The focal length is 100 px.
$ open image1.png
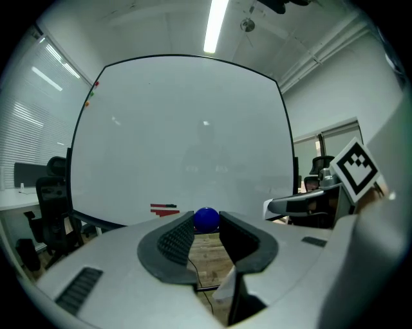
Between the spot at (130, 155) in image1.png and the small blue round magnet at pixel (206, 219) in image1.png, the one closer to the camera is the small blue round magnet at pixel (206, 219) in image1.png.
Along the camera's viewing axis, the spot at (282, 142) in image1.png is 43.0 cm out.
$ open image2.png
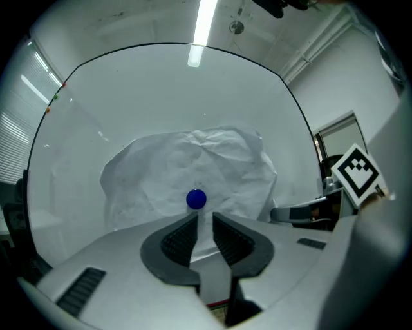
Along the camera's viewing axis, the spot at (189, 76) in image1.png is 36.2 cm out.
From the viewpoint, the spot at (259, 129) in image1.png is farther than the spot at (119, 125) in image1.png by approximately 10.6 cm.
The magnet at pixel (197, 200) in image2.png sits 13.4 cm from the camera.
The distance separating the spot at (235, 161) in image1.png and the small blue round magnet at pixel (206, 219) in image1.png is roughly 29.8 cm.
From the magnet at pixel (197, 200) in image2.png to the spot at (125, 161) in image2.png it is 12.6 cm.
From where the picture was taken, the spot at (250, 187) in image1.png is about 37.5 cm away.
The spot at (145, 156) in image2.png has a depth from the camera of 13.7 cm.
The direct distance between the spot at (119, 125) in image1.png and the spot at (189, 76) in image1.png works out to 38.1 cm.
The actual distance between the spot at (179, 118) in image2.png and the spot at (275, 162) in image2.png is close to 22.4 cm.
